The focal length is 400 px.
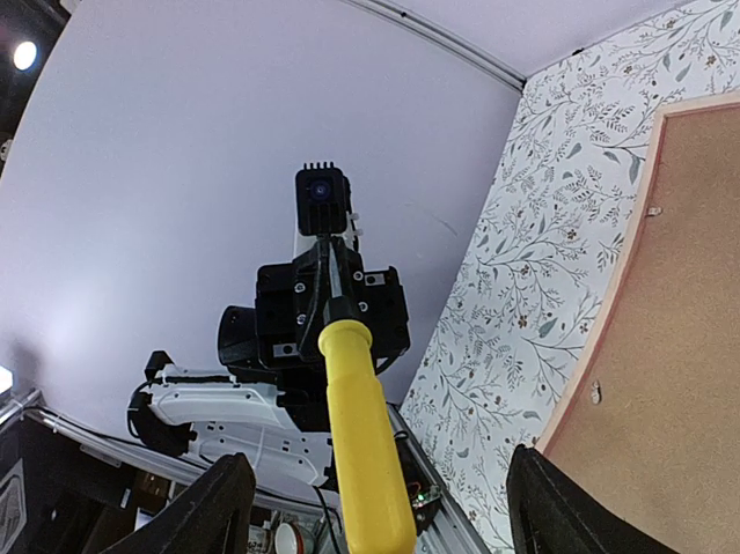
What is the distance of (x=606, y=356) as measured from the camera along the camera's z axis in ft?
1.03

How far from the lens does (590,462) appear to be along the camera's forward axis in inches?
11.17

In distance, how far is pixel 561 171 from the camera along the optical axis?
0.50m

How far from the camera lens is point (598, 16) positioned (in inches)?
17.38

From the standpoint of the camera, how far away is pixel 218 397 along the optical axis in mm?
384

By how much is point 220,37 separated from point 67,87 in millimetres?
325

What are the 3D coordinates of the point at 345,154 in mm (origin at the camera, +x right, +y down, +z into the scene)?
(-44, -223, 696)

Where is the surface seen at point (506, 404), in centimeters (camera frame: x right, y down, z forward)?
(16.5, 15.5, 44.3)

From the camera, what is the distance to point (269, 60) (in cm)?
63.9

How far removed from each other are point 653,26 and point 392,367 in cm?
73.4

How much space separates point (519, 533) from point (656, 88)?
19.42 inches

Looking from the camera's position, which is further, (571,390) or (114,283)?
(114,283)

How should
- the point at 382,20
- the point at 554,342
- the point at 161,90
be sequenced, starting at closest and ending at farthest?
the point at 554,342
the point at 161,90
the point at 382,20

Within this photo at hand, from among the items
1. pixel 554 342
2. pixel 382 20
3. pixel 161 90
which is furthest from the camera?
pixel 382 20

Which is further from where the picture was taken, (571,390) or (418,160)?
(418,160)

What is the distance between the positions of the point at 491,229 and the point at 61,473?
106.0 centimetres

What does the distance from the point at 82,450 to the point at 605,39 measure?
1308 millimetres

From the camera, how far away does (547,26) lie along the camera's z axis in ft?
1.73

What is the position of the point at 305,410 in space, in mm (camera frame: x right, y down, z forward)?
(-60, 124, 351)

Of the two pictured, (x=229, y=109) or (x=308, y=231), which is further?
(x=229, y=109)

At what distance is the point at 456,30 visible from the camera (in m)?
0.66

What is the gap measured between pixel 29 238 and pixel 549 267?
90.6cm

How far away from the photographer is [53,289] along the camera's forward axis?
0.60 meters
